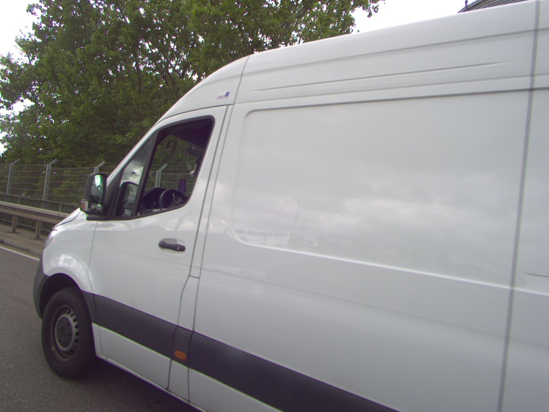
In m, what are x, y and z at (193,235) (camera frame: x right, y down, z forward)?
(-0.51, 0.18, 2.10)

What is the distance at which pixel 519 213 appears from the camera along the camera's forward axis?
1271 millimetres

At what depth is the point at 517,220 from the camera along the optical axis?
1357mm

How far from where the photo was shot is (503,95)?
4.63 ft

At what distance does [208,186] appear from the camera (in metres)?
2.91

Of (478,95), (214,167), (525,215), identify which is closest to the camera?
(525,215)

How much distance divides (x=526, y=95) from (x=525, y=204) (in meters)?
0.48

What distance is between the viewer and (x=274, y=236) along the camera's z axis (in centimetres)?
173

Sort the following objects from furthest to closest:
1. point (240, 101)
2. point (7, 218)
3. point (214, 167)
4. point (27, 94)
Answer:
point (27, 94), point (7, 218), point (214, 167), point (240, 101)

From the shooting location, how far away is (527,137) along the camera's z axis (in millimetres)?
1333

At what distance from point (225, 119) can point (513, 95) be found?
1497mm

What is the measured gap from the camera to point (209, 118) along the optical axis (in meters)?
2.26

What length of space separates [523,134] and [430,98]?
0.38 metres

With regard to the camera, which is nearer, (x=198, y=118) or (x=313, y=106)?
(x=313, y=106)

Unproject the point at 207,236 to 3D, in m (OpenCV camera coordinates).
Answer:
(-0.41, 0.18, 2.05)

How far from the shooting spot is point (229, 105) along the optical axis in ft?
7.26

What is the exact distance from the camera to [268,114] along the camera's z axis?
6.69 feet

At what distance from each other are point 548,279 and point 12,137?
20466 millimetres

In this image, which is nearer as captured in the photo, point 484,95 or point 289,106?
point 484,95

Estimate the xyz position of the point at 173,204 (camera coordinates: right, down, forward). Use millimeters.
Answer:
(-679, -9, 2245)

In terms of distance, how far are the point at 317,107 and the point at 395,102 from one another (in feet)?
1.49

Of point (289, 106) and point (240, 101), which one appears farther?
point (240, 101)

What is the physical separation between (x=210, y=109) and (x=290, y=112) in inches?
23.6
